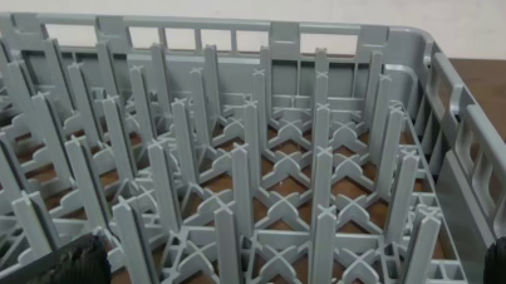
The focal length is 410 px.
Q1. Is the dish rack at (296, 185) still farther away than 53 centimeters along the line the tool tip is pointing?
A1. no

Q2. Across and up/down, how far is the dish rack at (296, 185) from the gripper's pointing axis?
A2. It's 0.4 centimeters to the right and 13.6 centimeters down.

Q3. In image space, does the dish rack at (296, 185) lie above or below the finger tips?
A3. The dish rack at (296, 185) appears above the finger tips in the image.

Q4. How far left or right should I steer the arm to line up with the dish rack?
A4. About 0.4 centimeters to the right.

